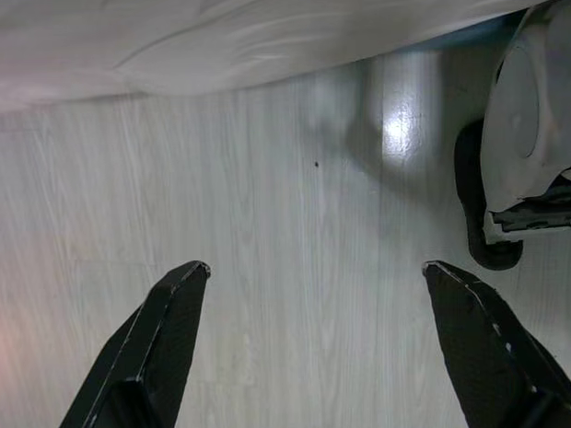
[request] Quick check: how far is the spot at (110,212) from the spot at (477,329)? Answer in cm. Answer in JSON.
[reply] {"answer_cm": 65.0}
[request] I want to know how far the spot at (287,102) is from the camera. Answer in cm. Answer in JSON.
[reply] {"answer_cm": 53.5}
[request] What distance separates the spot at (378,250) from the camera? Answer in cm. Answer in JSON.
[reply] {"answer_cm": 55.4}
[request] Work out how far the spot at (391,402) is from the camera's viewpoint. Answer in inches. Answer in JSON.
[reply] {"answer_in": 24.1}
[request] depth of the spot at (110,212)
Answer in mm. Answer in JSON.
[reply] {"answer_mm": 637}
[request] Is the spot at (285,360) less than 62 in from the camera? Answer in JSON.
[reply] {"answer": true}
